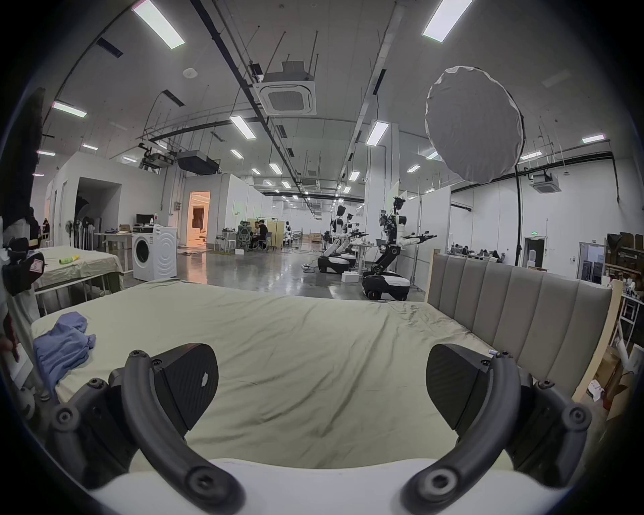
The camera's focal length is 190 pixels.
distance camera the spot at pixel (173, 173)
Relative to the camera, the spot at pixel (173, 173) sits at a depth of 18.5 ft.
Which sits further from the lens, the spot at pixel (463, 324) or the spot at pixel (202, 127)?
From the camera's viewpoint, the farther of the spot at pixel (202, 127) and the spot at pixel (463, 324) is the spot at pixel (202, 127).
Please report the distance between the lens and the spot at pixel (268, 280).
Looking through the camera, the spot at pixel (268, 280) is about 10.8 ft away.
Estimate the distance from the camera to the spot at pixel (403, 133).
Looking through the camera, the spot at pixel (403, 133) is about 19.7 ft away.
how far the spot at pixel (173, 173) from the spot at pixel (329, 272)
The spot at pixel (173, 173) and the spot at pixel (329, 272) sit about 23.9 ft from each other.
Can you tell how far the spot at pixel (329, 272) is from the camera?
The z-distance from the camera to the spot at pixel (329, 272) is 14.1 ft.
Check whether the distance from the camera to the spot at pixel (467, 265) exceeds 5.8 ft. Return a boolean.
False
